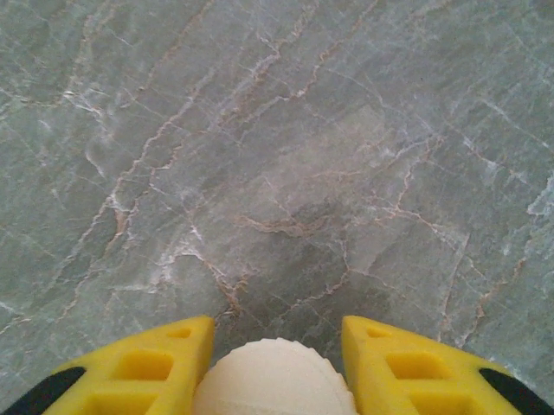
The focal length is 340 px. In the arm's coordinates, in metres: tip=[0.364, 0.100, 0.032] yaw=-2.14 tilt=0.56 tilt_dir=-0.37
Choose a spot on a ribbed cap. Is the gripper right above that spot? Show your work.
Ribbed cap: at (273, 379)
Going straight down, the gripper lands at: (281, 331)
Gap right in the image: about 0.000 m
Gap up in the image: about -0.007 m
Image right, in the arm's axes = (cos(yaw), sin(yaw)) = (cos(-2.14), sin(-2.14)) = (-0.539, -0.842)
Image up, in the arm's axes = (-sin(yaw), cos(yaw)) = (0.842, -0.539)
Move = gap right * image right + gap up * image up = 0.000 * (-0.539, -0.842) + (-0.007) * (0.842, -0.539) = (-0.006, 0.004) m
New position = tip + move = (0.364, 0.100) + (-0.006, 0.004) = (0.358, 0.104) m
Length of the move = sqrt((-0.006)^2 + 0.004^2) = 0.007 m
Lined up (within 0.02 m)? 0.007 < 0.02, so yes
